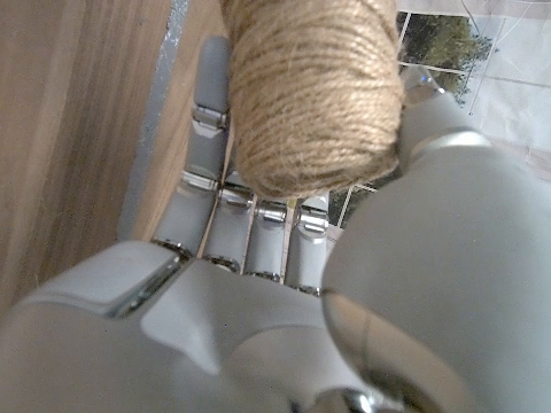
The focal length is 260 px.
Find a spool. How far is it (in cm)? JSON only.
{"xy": [313, 79], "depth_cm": 7.7}
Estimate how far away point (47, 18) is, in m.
0.162
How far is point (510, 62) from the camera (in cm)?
36.2
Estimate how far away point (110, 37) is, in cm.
19.6
